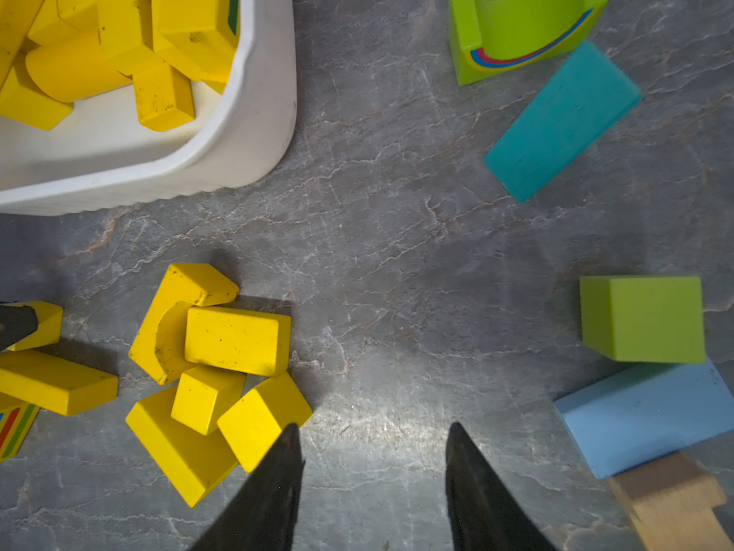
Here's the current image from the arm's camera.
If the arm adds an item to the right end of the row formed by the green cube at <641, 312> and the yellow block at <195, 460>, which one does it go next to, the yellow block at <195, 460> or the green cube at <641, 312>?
The green cube
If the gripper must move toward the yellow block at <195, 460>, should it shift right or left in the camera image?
Left
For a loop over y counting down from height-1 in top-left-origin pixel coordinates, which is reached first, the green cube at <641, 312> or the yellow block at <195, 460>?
The yellow block
